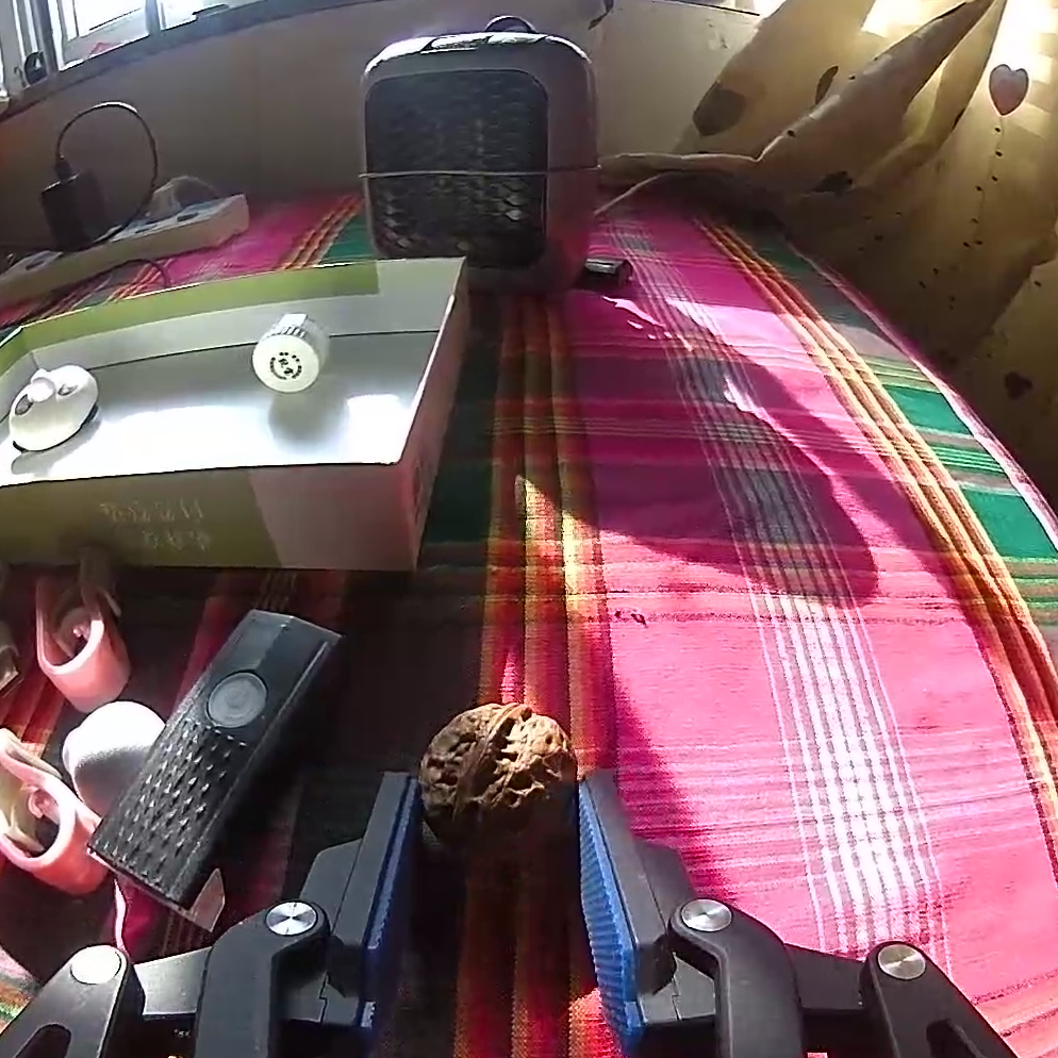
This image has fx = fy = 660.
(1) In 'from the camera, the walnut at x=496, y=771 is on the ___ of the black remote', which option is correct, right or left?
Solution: right
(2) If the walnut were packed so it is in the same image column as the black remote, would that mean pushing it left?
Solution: yes
